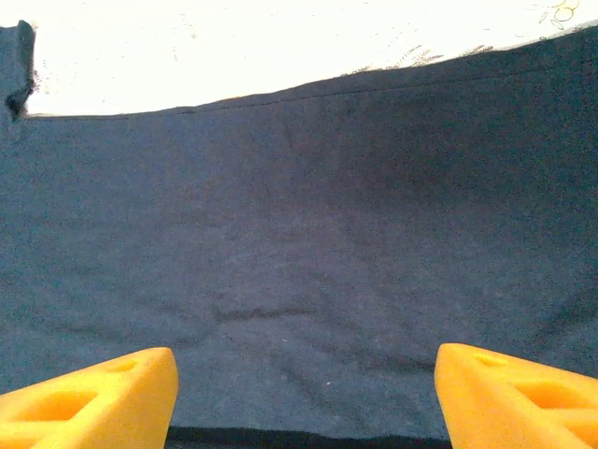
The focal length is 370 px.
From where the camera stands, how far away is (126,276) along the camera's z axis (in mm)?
240

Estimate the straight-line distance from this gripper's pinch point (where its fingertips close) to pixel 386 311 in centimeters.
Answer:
10.8

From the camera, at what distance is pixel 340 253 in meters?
0.203

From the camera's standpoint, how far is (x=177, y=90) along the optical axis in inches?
9.81

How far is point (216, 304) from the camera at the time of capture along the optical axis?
0.219m

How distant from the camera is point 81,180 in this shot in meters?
0.261

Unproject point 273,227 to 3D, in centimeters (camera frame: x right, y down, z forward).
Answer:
(-1.7, 0.2, 21.6)

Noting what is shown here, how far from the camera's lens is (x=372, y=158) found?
0.673 ft

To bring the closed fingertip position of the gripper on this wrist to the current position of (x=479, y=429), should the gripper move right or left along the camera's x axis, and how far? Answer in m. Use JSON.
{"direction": "right", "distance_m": 0.035}

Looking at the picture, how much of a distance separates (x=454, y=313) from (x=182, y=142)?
19.4 cm

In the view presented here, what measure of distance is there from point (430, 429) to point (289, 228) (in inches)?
4.98

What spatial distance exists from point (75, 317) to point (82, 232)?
5.9 cm

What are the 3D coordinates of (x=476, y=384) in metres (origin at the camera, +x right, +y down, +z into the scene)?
(0.036, 0.033, 0.074)

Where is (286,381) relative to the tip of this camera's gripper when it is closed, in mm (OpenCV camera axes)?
(-10, 51, 108)

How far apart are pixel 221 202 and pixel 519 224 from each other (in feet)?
0.544

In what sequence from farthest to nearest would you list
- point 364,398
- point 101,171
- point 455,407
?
1. point 101,171
2. point 364,398
3. point 455,407

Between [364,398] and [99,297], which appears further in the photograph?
[99,297]

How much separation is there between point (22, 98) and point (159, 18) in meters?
0.134

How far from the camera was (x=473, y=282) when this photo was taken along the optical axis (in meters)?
0.182

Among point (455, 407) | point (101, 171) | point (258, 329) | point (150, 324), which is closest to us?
point (455, 407)

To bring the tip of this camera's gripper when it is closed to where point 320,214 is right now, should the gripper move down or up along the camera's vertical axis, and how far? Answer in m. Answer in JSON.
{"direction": "up", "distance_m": 0.041}

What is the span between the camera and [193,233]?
0.755 feet

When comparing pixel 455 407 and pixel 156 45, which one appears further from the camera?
pixel 156 45

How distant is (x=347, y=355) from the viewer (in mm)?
194

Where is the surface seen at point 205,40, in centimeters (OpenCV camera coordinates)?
(-6.6, -12.6, 24.8)

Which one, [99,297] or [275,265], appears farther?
[99,297]

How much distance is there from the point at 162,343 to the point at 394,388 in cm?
14.0
